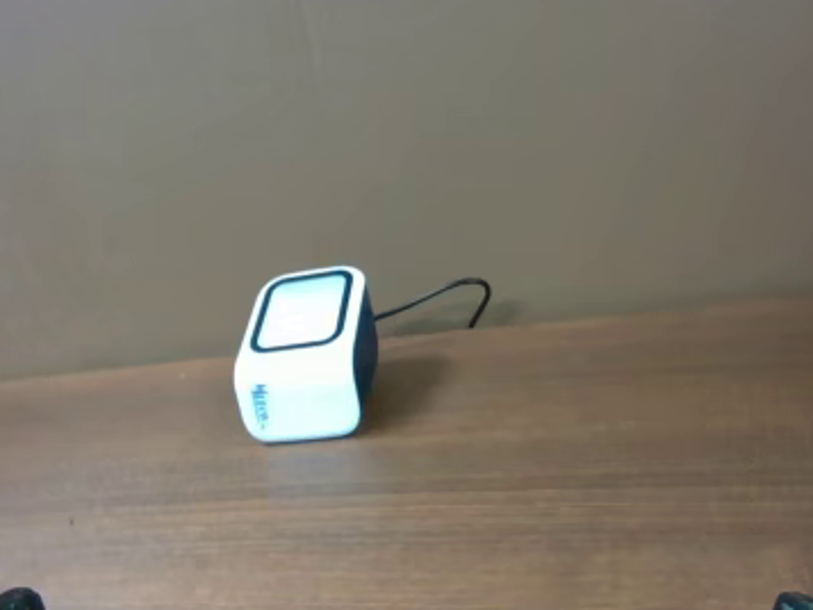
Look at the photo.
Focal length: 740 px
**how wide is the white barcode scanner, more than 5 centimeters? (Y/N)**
Y

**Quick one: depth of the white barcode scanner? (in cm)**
approx. 52.4 centimeters

